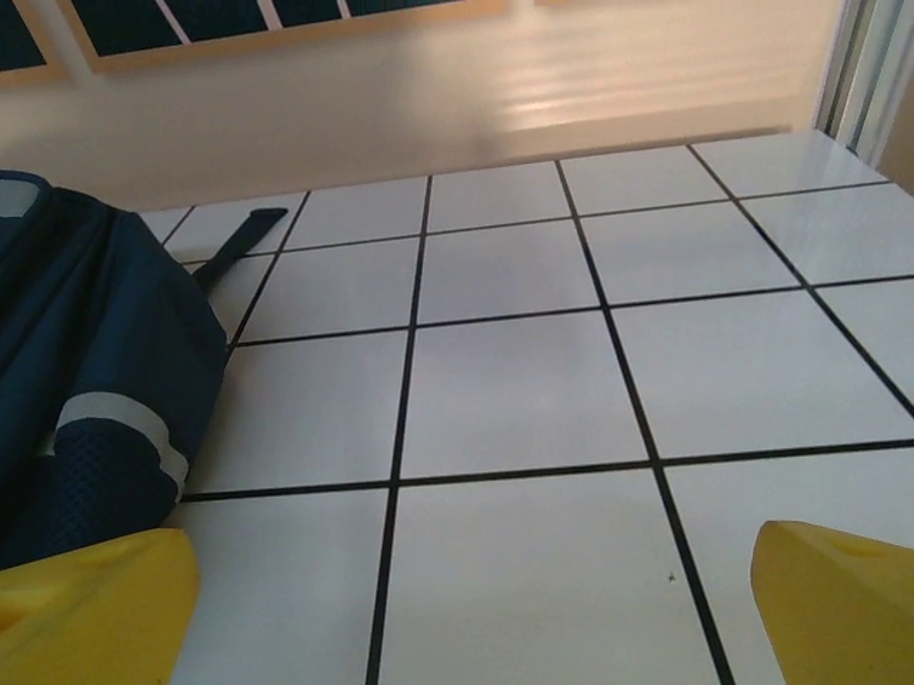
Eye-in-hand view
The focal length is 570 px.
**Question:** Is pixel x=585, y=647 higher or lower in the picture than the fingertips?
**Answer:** lower

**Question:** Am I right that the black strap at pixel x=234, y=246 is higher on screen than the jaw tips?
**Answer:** yes

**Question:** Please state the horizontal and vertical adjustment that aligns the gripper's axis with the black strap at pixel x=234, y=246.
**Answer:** left: 15.8 centimetres / down: 3.9 centimetres

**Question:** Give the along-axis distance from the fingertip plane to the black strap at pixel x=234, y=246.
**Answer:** approximately 31.5 centimetres

